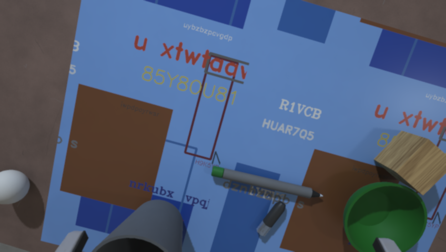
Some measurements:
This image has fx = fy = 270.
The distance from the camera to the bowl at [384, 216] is 33.5cm.
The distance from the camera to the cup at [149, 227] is 26.0cm.
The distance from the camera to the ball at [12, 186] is 30.4cm.
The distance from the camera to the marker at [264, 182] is 32.0cm.
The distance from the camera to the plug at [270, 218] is 32.8cm.
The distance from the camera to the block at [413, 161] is 28.1cm.
